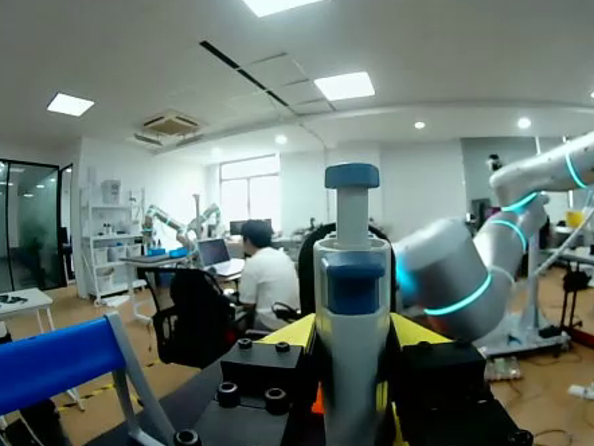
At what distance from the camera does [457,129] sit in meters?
4.108

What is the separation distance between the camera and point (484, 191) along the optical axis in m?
4.531

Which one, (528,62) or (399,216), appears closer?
(528,62)

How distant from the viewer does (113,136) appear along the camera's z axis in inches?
154.25

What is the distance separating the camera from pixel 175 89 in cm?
276.4

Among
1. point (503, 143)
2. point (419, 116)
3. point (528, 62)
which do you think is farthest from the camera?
point (503, 143)

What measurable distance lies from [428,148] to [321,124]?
2233 mm

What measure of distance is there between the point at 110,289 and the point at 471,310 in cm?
479.8

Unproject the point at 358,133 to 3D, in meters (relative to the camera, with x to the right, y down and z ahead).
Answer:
(1.010, -1.521, 4.602)

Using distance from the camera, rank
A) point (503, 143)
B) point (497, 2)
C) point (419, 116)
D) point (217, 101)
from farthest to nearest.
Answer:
point (503, 143) → point (419, 116) → point (217, 101) → point (497, 2)

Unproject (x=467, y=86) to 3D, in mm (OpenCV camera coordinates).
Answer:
(1975, -1654, 2688)

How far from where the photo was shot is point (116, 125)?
349.2cm

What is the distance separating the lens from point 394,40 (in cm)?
200.7

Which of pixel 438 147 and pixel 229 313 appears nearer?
pixel 229 313

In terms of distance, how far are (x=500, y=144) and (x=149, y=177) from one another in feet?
22.275

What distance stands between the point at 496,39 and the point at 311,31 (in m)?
1.645

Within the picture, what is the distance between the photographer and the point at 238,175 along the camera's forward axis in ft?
20.024

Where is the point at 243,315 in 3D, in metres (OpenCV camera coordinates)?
(-0.303, 0.501, 1.498)

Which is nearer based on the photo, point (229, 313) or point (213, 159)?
point (229, 313)

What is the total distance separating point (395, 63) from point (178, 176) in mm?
4768

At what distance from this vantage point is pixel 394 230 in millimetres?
5024

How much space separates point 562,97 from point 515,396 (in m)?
3.783

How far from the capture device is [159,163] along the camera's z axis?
5.135m
